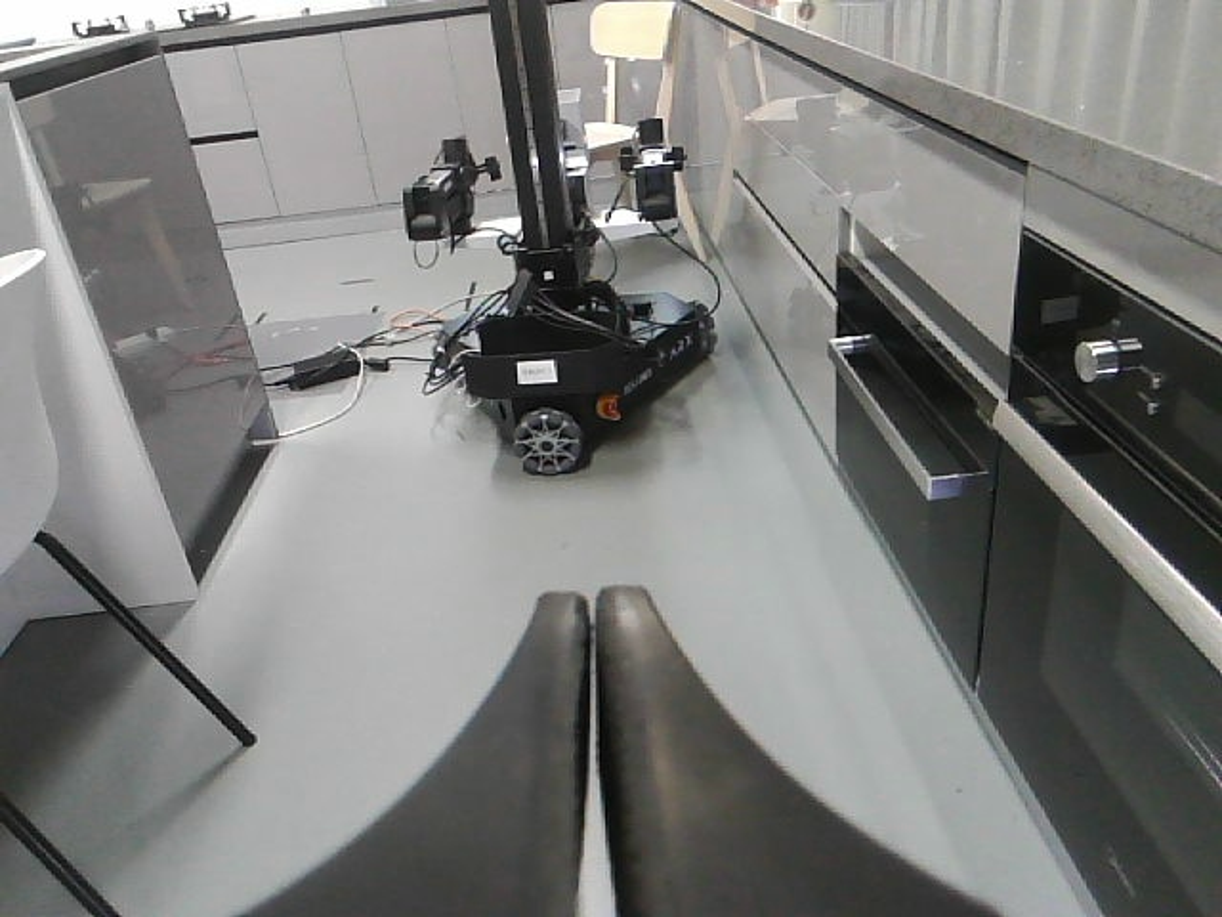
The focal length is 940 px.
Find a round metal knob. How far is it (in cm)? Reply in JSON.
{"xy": [1096, 358], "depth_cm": 75.4}
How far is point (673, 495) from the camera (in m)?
1.880
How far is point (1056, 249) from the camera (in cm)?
81.1
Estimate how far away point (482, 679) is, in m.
1.487
